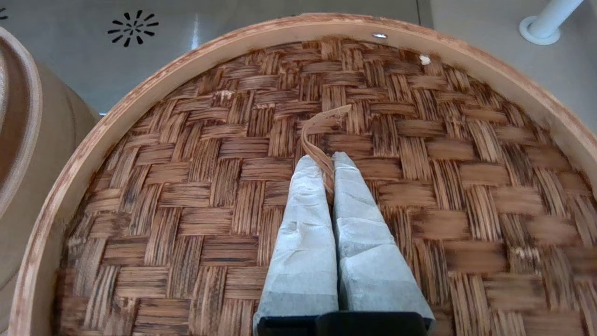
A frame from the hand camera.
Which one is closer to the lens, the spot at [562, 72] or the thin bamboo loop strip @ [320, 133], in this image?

The thin bamboo loop strip @ [320, 133], it seems.

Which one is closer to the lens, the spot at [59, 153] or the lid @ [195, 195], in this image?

The lid @ [195, 195], it seems.

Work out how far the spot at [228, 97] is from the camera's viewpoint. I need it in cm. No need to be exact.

About 20 centimetres.

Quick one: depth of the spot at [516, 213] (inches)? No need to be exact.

Looks like 6 inches.

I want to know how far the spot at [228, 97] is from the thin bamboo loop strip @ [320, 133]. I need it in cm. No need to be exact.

Best guess: 7 centimetres.

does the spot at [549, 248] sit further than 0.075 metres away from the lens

yes

